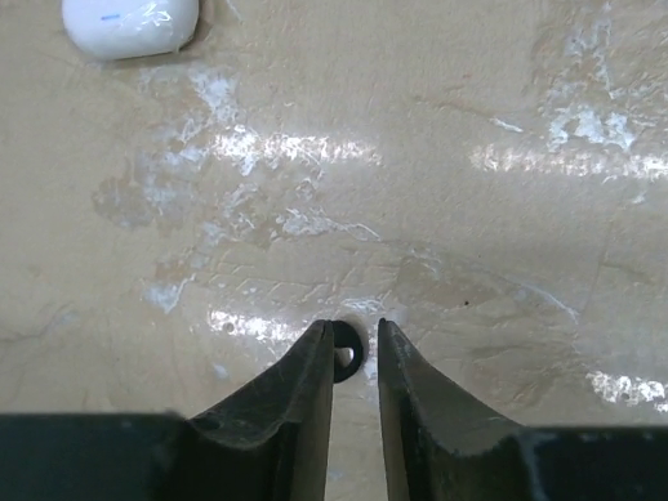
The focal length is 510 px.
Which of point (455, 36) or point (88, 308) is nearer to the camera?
point (455, 36)

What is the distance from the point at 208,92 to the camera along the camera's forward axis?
23.8cm

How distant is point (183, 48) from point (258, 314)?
0.129m

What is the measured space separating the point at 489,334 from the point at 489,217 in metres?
0.046

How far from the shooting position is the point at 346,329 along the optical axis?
21.6 cm

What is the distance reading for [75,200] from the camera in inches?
10.60

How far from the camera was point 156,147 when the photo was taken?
0.249 m

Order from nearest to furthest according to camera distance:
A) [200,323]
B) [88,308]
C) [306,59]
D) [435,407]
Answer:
[435,407], [306,59], [200,323], [88,308]

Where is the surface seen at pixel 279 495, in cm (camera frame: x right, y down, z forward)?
(-0.6, 2.8, 5.8)

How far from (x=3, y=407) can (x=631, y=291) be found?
330 millimetres

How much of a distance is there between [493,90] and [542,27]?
1.09 inches

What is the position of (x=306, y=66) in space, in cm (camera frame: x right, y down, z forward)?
(-1.2, -7.9, 22.0)

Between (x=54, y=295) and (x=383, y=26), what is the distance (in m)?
0.217

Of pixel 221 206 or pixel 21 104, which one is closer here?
pixel 221 206

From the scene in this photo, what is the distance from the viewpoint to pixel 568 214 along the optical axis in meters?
0.184

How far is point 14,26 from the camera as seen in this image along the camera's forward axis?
0.279 metres

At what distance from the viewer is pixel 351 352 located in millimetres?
216

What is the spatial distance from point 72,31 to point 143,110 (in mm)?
43

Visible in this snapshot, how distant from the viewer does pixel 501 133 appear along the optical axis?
0.192 meters

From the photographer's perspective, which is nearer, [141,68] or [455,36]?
[455,36]

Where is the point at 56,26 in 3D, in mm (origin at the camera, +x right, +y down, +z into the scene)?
(-142, -115, 269)

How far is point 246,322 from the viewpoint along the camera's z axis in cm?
23.5

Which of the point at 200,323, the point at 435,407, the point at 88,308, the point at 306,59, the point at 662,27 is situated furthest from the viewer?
the point at 88,308
